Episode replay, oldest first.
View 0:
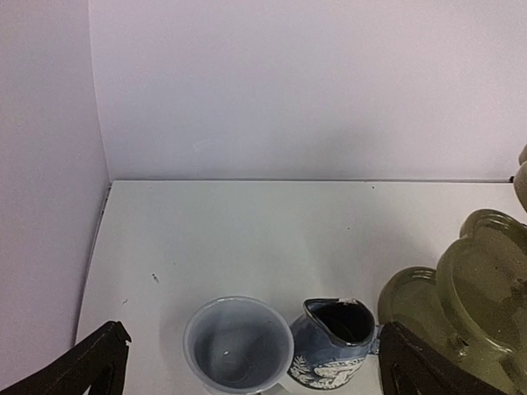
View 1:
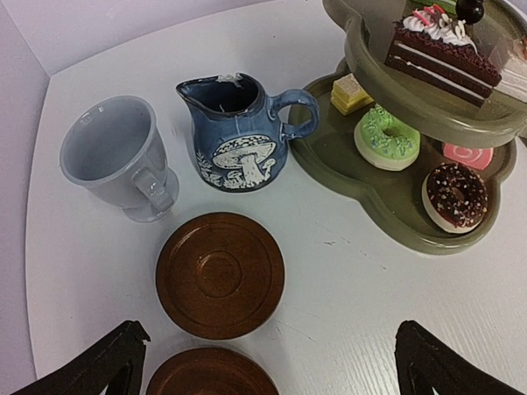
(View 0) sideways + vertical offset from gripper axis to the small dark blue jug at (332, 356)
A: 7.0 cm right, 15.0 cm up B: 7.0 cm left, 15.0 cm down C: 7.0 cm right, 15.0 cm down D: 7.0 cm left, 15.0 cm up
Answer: C
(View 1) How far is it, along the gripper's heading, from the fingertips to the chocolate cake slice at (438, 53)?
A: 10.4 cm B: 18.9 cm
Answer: A
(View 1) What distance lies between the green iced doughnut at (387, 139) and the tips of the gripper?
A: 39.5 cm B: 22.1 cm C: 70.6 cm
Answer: B
